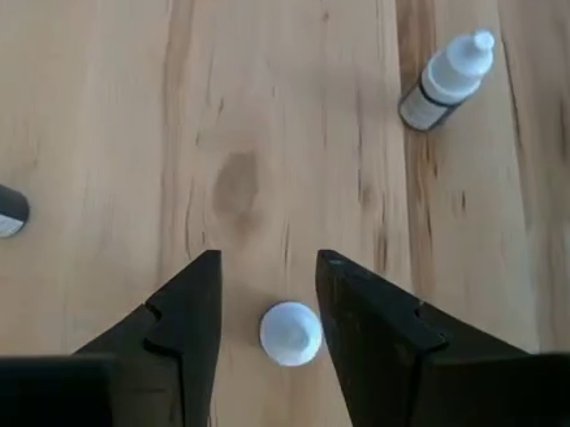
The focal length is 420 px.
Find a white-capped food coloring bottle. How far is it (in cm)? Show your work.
Location: (290, 331)
Edges: (291, 302), (291, 366)
Size in the image = 366 - 302 = 64 px
Real size ~ 1.9 cm
Depth = focal length * real size / size in the image = 420 * 1.9 / 64 = 12.5 cm
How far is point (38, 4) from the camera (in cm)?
18.7
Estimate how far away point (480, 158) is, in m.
0.166
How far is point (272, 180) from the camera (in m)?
0.166
